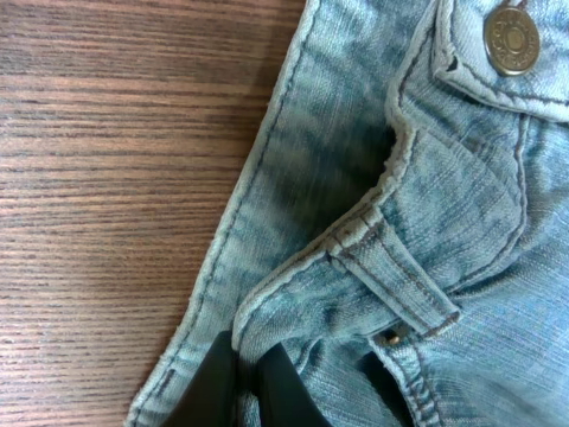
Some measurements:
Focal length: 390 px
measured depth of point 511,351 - 15 cm
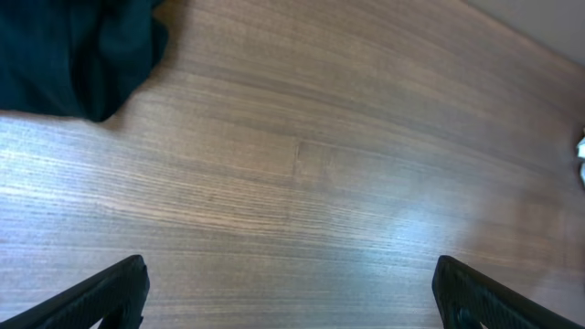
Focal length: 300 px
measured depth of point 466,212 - 39 cm
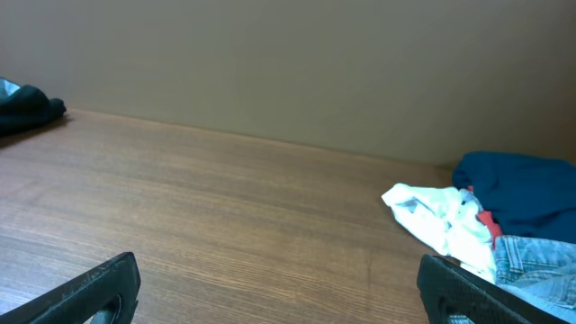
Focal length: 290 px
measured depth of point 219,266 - 32 cm
